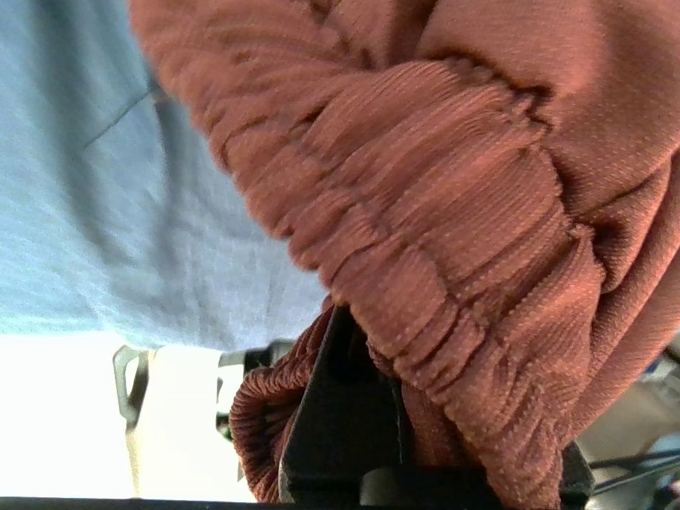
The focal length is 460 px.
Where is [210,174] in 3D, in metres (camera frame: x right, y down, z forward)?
(-0.050, -0.031, 0.183)

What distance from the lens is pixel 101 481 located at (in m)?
0.800

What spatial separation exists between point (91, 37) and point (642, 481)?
1.986 ft

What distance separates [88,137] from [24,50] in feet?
0.090

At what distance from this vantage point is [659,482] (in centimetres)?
48.5

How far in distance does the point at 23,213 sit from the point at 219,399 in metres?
0.622

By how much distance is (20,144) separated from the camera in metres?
0.157

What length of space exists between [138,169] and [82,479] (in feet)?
2.741

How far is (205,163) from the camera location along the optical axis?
0.587 feet

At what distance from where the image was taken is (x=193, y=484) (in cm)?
80.6

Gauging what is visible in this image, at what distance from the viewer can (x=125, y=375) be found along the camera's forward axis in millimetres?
678

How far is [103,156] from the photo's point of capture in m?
0.159

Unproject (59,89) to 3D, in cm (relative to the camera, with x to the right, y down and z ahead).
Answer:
(-8.5, -5.0, 14.6)

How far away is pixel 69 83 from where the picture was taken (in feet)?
0.479

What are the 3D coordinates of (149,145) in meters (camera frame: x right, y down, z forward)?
(-0.065, -0.037, 0.162)

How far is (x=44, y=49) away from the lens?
0.140m
